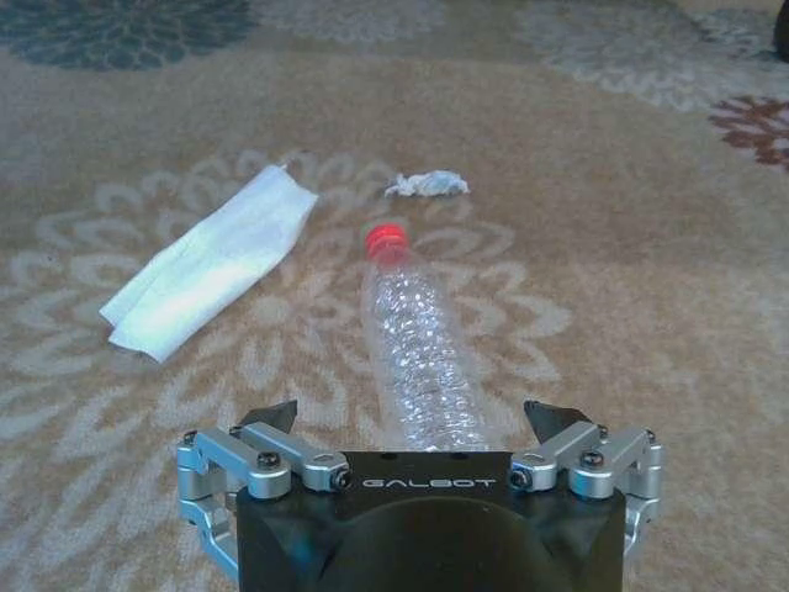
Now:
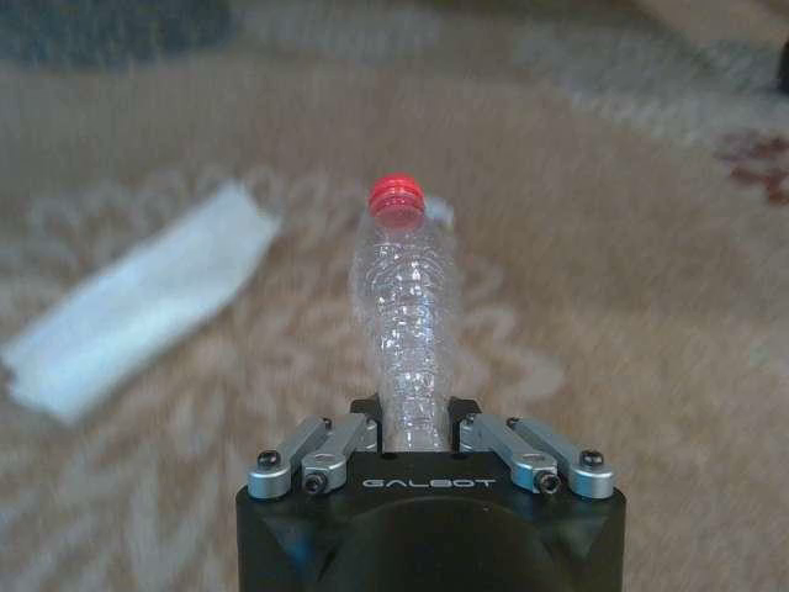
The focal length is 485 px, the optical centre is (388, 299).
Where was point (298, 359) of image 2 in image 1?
[341, 310]
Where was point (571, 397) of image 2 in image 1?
[576, 334]
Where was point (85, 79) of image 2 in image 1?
[125, 77]
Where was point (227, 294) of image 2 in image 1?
[276, 260]
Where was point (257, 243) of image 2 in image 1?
[298, 213]
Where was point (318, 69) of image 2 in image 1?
[334, 57]
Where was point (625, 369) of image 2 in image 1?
[624, 310]
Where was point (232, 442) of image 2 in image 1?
[292, 376]
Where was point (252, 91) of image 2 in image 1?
[276, 81]
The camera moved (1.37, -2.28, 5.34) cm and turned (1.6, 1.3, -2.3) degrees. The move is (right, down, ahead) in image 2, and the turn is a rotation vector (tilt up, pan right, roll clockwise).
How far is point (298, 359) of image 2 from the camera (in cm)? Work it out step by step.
Same point in image 1: (341, 310)
Lens distortion: small
Corrected for the turn = (341, 310) rotated by (-1.6, -1.3, 2.3) degrees = (329, 321)
Parallax in y = 321 - 359 = -38 px
Pixels from centre = 321 - 299 = 22 px
Depth = (focal length * move down - pixels from centre * move ahead) / parallax = (485 * (-2.28) - 22 * 5.34) / (-38) = (-1105.8 - 117.48) / (-38) = -1223.28 / (-38) = 32.2 cm
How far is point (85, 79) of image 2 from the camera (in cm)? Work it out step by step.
Same point in image 1: (125, 77)
Lens distortion: small
Corrected for the turn = (125, 77) rotated by (-1.6, -1.3, 2.3) degrees = (123, 80)
Parallax in x = 123 - 85 = 38 px
Pixels from centre = 123 - 388 = -265 px
Depth = (focal length * move right - pixels from centre * move ahead) / parallax = (485 * 1.37 - (-265) * 5.34) / 38 = (664.45 - (-1415.1)) / 38 = 2079.55 / 38 = 54.7 cm
